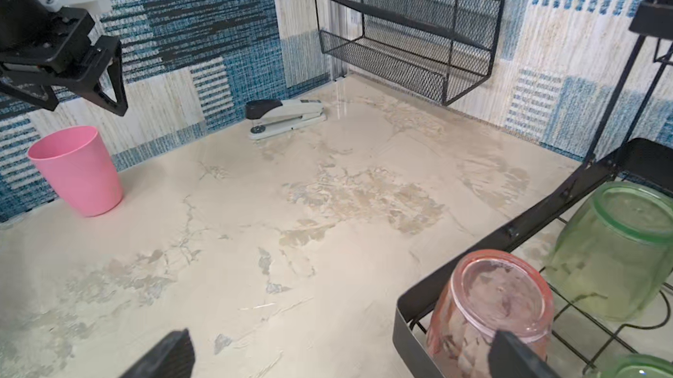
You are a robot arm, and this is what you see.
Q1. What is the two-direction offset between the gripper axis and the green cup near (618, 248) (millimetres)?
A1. You'd move 221mm right and 81mm down.

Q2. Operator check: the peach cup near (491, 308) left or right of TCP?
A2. It's right for the peach cup near (491, 308).

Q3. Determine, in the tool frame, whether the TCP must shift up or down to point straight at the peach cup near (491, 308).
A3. You'd move down.

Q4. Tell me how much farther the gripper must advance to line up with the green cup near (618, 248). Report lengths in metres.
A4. About 0.146m.

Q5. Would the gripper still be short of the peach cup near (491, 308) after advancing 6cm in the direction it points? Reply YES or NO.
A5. YES.

